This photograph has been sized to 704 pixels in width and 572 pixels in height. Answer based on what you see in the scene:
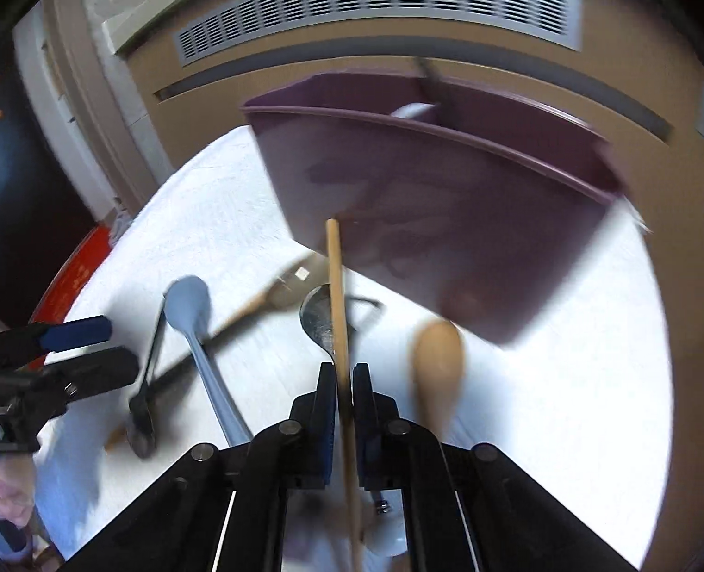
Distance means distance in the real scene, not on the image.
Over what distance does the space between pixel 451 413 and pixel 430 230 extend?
0.085 m

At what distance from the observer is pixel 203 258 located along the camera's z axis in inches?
8.03

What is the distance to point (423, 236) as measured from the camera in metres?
0.125

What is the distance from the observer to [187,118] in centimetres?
44.0

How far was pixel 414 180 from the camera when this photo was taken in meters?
0.105

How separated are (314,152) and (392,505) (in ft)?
0.550

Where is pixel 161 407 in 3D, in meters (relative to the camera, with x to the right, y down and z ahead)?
(-0.115, 0.073, 0.133)

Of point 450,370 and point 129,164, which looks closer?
point 450,370

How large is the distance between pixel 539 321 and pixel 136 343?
0.270 metres

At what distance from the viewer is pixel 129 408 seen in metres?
0.130

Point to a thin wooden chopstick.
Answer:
[336, 280]

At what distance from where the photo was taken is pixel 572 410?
0.352 ft

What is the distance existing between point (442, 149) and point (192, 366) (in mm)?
171

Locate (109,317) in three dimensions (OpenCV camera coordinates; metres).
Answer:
(-0.211, 0.025, 0.180)

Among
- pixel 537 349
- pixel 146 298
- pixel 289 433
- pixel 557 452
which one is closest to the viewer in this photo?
pixel 289 433

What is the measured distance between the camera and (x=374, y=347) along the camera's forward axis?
0.482 ft

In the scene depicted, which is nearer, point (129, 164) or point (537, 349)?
point (537, 349)

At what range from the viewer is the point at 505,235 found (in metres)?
0.096
